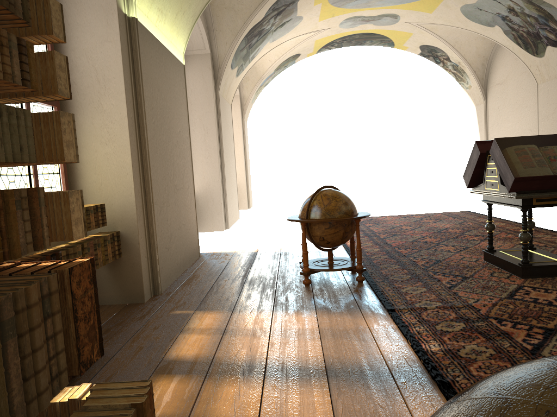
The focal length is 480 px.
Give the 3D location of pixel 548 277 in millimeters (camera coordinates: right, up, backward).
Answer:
(3678, -807, -6581)

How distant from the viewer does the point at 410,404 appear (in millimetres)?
3425

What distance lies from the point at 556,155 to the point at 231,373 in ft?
16.9

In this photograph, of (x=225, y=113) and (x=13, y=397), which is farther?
(x=225, y=113)

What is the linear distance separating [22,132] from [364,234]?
33.0 ft

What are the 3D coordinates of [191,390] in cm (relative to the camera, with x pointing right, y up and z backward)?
(-70, -139, -388)

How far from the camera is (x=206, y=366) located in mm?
4351

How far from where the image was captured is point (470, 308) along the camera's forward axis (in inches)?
214

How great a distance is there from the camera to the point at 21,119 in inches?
89.0

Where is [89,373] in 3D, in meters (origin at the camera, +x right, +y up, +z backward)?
(-1.70, -1.41, -4.35)

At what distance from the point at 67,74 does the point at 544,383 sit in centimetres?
263

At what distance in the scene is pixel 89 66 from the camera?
21.1 ft

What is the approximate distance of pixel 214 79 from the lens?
1437 cm

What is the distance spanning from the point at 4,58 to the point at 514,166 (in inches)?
237

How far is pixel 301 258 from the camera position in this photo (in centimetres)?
929

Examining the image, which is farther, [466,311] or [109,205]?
[109,205]

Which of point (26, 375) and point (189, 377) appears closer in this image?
point (26, 375)

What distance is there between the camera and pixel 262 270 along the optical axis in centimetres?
838

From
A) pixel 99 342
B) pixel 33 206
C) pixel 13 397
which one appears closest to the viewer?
pixel 13 397

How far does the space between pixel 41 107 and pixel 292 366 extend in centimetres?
441

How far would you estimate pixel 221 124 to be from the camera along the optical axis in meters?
14.7

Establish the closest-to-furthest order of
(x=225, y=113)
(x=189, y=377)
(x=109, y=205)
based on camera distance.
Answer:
(x=189, y=377) < (x=109, y=205) < (x=225, y=113)

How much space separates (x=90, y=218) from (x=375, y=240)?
6.70m
